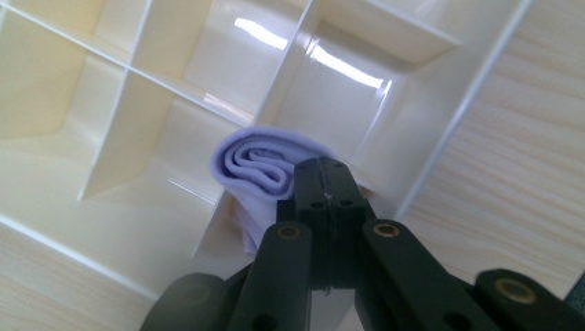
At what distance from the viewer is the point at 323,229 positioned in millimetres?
80

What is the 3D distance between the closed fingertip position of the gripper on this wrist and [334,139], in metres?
0.058

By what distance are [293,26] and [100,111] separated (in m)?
0.122

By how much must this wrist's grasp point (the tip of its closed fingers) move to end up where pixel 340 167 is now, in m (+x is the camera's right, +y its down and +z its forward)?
(0.008, -0.006, -0.009)

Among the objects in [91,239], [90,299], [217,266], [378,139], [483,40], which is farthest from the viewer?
[90,299]

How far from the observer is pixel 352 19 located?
0.442 feet

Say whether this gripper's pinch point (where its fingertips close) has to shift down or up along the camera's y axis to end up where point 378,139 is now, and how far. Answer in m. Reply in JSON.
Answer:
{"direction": "up", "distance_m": 0.020}

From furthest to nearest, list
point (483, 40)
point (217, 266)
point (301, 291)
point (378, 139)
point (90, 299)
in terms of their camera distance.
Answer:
point (90, 299) → point (378, 139) → point (217, 266) → point (483, 40) → point (301, 291)

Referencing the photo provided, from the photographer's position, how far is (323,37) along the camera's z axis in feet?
0.510

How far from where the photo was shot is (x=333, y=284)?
0.083 m

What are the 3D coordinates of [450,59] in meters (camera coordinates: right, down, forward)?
(0.059, -0.039, 0.112)

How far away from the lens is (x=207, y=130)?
0.171 metres

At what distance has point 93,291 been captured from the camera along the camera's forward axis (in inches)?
7.79

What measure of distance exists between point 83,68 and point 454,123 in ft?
0.632

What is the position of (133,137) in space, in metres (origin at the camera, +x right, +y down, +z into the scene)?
(-0.079, -0.014, 0.149)

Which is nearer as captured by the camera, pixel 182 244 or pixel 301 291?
pixel 301 291

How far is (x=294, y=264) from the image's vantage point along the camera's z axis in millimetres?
60

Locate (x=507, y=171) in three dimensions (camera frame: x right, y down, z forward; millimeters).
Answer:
(115, 4, 160)

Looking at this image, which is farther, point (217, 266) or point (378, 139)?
point (378, 139)

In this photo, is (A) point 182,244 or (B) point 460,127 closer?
(A) point 182,244

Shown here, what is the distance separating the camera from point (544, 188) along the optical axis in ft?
0.523

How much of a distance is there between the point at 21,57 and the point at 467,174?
8.98 inches

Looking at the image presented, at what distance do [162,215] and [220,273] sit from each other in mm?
45

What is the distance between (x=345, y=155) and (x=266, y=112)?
50 millimetres

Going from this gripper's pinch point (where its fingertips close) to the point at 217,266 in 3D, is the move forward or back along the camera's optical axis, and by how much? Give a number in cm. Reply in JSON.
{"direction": "forward", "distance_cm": 2.3}

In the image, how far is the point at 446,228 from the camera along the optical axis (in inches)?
6.64
